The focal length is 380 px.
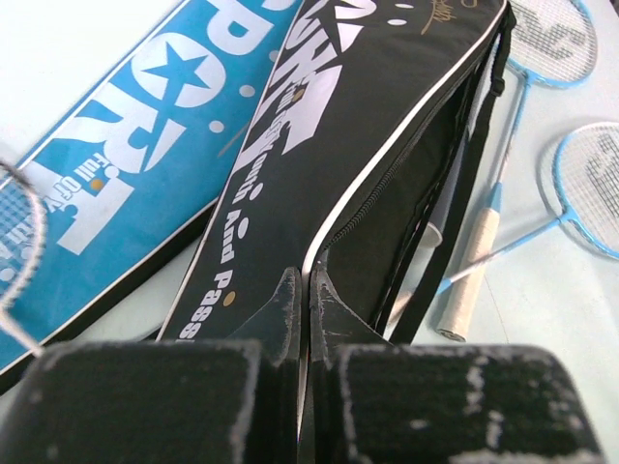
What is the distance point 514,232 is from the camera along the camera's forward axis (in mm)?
465

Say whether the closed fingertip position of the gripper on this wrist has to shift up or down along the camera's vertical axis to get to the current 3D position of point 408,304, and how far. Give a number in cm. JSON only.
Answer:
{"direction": "down", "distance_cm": 4.8}

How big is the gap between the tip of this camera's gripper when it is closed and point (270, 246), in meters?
0.04

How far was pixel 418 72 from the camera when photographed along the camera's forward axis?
22.3 cm

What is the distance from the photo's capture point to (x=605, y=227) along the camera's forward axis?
0.48 m

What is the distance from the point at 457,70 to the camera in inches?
8.85

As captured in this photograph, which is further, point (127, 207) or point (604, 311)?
point (604, 311)

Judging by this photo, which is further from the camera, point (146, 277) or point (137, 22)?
point (137, 22)

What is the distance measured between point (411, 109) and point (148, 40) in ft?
1.25

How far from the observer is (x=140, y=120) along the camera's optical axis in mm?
406

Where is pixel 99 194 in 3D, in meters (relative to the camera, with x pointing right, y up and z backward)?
(-0.211, 0.040, -0.371)

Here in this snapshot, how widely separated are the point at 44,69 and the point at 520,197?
584 millimetres

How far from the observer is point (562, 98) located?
0.56 meters

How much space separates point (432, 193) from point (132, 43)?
1.280 feet

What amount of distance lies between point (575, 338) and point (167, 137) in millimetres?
514

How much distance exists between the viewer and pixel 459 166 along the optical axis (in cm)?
42.7

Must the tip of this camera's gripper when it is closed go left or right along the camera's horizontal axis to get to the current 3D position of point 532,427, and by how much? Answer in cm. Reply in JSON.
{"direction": "right", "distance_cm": 2.0}

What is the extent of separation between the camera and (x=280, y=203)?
0.19 metres

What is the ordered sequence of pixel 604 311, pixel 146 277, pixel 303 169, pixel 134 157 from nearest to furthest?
pixel 303 169, pixel 146 277, pixel 134 157, pixel 604 311

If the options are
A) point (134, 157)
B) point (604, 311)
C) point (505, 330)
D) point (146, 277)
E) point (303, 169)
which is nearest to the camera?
point (303, 169)

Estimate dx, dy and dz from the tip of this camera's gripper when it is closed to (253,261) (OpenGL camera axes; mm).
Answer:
(-27, 5, -36)

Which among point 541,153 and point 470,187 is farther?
point 541,153

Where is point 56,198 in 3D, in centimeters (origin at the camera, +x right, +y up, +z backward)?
(-24.8, 3.5, -36.2)

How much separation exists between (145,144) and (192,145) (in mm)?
48

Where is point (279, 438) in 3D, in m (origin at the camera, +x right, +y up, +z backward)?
(-0.005, -0.032, -0.060)

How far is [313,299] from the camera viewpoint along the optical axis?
0.373ft

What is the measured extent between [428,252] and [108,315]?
0.32 meters
